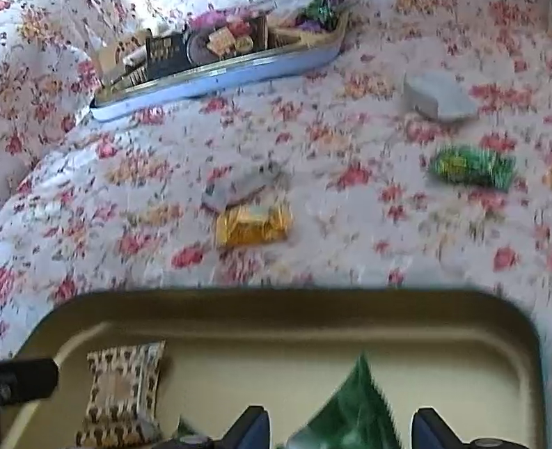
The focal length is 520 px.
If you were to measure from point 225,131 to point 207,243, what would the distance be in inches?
6.32

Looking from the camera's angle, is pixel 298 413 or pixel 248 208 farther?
pixel 248 208

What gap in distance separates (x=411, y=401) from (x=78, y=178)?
1.285 ft

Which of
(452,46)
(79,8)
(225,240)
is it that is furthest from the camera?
(79,8)

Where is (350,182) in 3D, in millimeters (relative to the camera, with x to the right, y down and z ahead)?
(51, -29, 359)

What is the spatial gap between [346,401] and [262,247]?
0.429 ft

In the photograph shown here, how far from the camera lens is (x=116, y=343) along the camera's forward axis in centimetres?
32.4

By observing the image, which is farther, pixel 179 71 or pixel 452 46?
pixel 179 71

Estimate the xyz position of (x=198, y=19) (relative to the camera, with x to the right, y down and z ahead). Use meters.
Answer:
(-0.104, -0.265, 0.632)

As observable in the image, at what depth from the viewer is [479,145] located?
35.3 centimetres

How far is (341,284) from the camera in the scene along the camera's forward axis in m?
0.278

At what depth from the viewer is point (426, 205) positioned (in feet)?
1.042

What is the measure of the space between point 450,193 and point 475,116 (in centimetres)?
10.3

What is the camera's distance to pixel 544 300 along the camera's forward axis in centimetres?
23.9

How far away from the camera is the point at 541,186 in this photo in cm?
30.1

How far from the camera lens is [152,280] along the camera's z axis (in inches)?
13.26

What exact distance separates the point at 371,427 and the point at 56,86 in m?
0.606

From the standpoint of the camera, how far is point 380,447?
7.58 inches

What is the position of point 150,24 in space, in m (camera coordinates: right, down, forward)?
(-0.190, -0.297, 0.714)

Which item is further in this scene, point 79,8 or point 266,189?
point 79,8

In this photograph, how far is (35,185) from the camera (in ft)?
1.697

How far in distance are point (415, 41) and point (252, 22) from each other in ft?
0.569

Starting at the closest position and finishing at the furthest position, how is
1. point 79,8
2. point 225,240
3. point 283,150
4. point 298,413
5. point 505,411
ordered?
1. point 505,411
2. point 298,413
3. point 225,240
4. point 283,150
5. point 79,8
